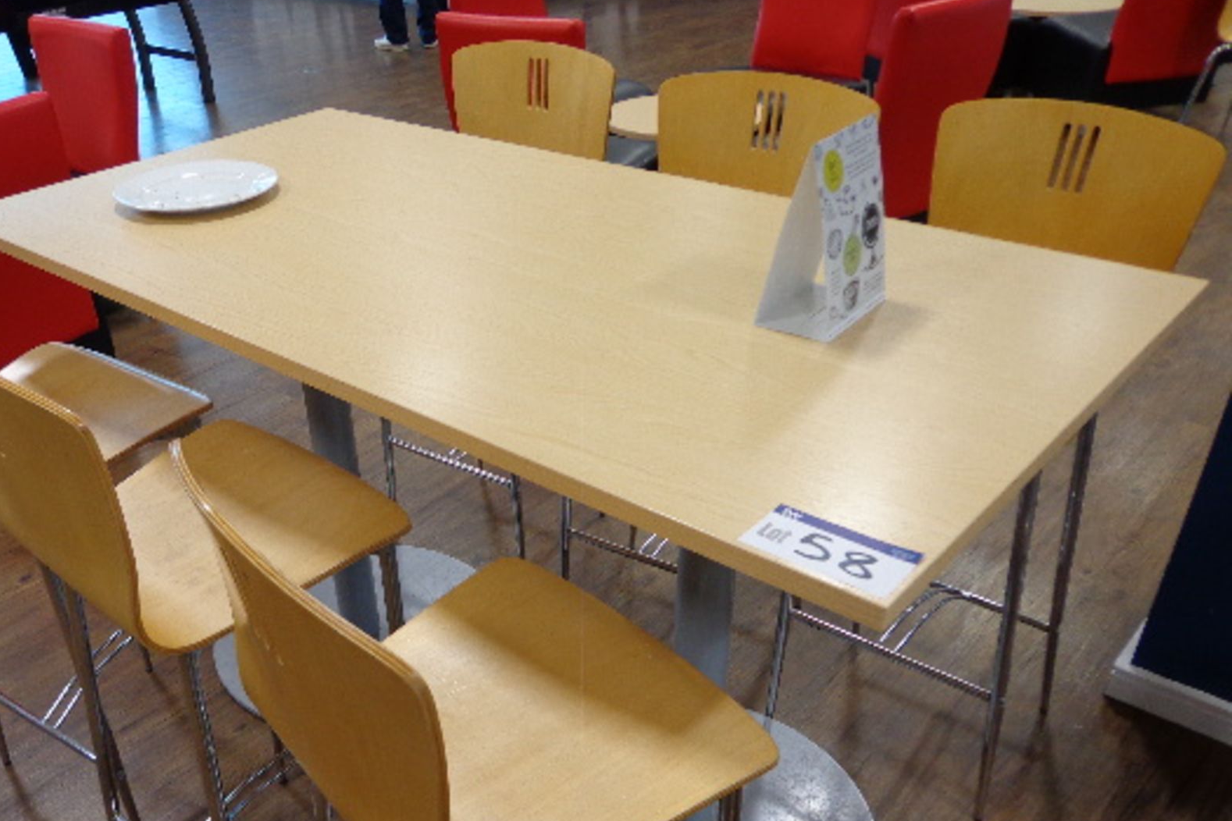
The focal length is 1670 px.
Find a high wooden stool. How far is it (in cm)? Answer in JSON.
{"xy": [162, 563], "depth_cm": 206.4}
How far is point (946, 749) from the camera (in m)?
2.560
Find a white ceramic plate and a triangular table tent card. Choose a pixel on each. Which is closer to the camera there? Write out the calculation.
White ceramic plate: at (195, 186), depth ~ 244.5 cm
Triangular table tent card: at (829, 240), depth ~ 182.7 cm
Depths: 182.7 < 244.5
Closer: triangular table tent card
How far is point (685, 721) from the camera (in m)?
1.775
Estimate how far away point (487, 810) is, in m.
1.685
